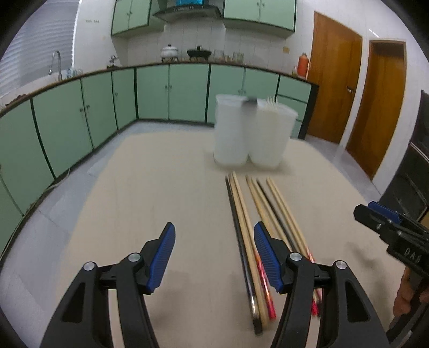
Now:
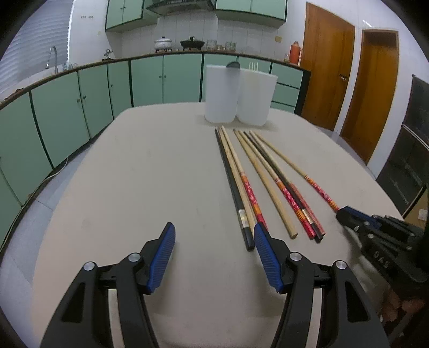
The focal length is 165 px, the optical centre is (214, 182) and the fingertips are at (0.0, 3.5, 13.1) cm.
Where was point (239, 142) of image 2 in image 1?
[251, 197]
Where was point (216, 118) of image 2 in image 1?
[227, 159]
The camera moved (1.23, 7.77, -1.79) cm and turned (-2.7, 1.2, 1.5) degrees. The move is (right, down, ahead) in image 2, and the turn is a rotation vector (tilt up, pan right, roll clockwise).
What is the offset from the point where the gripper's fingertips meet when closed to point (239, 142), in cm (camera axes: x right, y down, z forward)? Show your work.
In image 1: (251, 197)
Lens distortion: small
Corrected for the turn = (251, 197) rotated by (2.7, -1.2, -1.5) degrees = (248, 188)
Disparity in y = 188 − 142 = 46 px
Pixels from centre = 188 − 182 = 6 px
Depth = (focal length × move down − pixels from centre × move ahead) ÷ disparity = (165 × 7.77 − 6 × (-1.79)) ÷ 46 = (1282.05 − (-10.74)) ÷ 46 = 1292.79 ÷ 46 = 28.1 cm
Right of the camera = (x − centre x) × depth ÷ focal length = (239 − 214) × 28.1 ÷ 165 = 4.3 cm
Down from the camera = (y − centre y) × depth ÷ focal length = (142 − 182) × 28.1 ÷ 165 = -6.8 cm
Offset = (right, down, depth) − fingertips = (4.3, -6.8, 28.1) − (0.0, 3.5, 13.1) = (4.3, -10.3, 15.0) cm
Between the fingers? no
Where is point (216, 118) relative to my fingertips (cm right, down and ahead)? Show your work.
In image 1: (227, 159)
Lens distortion: too large to triangulate
Estimated depth ≈ 33.1 cm
Right of the camera ≈ 0.4 cm
Down from the camera ≈ -13.5 cm
Offset = (right, down, depth) − fingertips = (0.4, -13.5, 33.1) − (0.0, 3.5, 13.1) = (0.4, -17.0, 20.0) cm
Between the fingers? no
